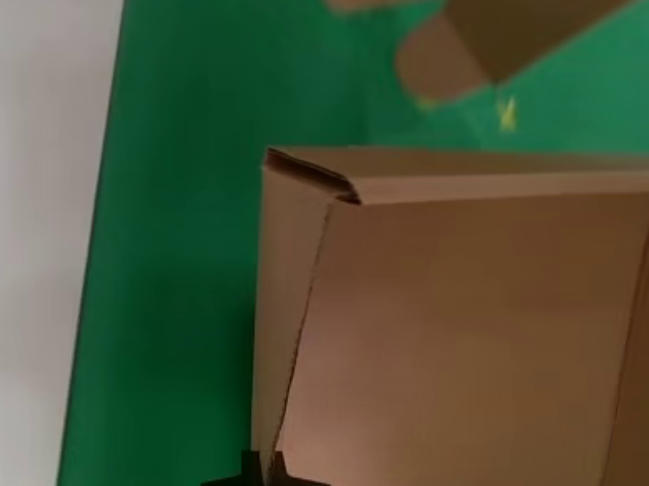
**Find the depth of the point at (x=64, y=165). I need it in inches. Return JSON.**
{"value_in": 9.3}

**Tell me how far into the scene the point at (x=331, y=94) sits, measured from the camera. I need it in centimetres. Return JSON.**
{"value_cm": 27.6}

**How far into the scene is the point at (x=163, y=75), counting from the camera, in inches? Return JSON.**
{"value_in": 9.9}

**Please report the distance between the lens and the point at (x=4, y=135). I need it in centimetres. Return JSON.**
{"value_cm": 23.0}

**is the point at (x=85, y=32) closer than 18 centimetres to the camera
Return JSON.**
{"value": false}

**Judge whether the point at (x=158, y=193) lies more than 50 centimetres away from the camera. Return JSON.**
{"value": false}

